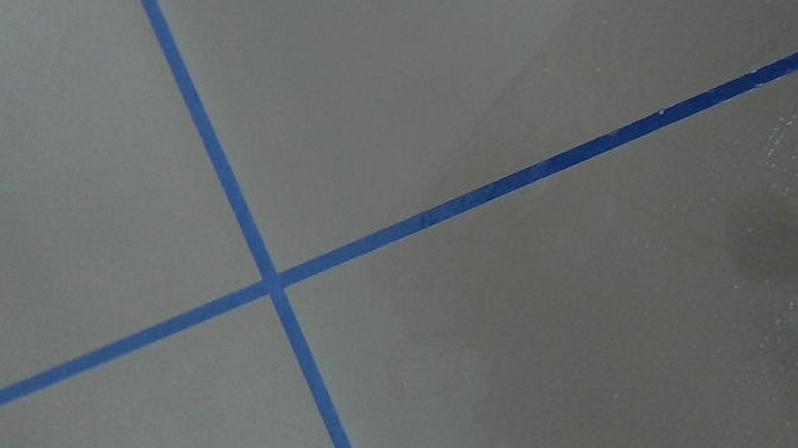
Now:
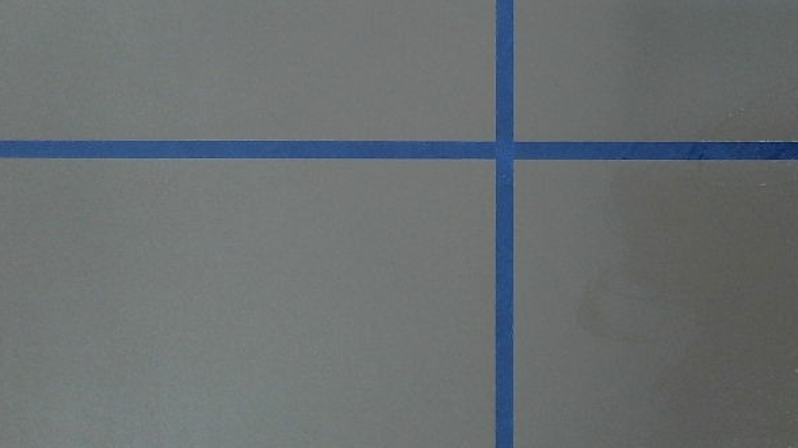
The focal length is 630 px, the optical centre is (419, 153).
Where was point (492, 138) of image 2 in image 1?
[259, 278]
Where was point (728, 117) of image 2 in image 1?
[439, 181]
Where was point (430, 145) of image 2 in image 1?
[212, 305]
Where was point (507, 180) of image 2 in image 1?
[285, 307]
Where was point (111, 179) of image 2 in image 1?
out of view
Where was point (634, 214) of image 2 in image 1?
[398, 291]
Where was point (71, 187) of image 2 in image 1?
out of view
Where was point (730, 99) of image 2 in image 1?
[435, 166]
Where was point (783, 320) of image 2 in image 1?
[554, 326]
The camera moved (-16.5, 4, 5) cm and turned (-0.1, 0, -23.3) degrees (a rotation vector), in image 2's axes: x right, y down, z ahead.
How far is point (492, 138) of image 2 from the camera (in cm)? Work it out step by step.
Same point in image 1: (259, 278)
Lens distortion: small
Corrected for the turn = (259, 278) rotated by (0.1, 0, 23.3) degrees = (223, 203)
Parallax in x = 223 − 492 = -269 px
Pixels from centre = 223 − 419 = -196 px
Depth = (focal length × move right − pixels from centre × move ahead) ÷ parallax = (630 × (-16.5) − (-196) × 5) ÷ (-269) = (-10395 − (-980)) ÷ (-269) = -9415 ÷ (-269) = 35.0 cm
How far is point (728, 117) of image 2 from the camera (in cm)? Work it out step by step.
Same point in image 1: (439, 181)
Lens distortion: small
Corrected for the turn = (439, 181) rotated by (0.1, 0, 23.3) degrees = (427, 186)
Parallax in x = 427 − 728 = -301 px
Pixels from centre = 427 − 419 = 8 px
Depth = (focal length × move right − pixels from centre × move ahead) ÷ parallax = (630 × (-16.5) − 8 × 5) ÷ (-301) = (-10395 − 40) ÷ (-301) = -10435 ÷ (-301) = 34.7 cm
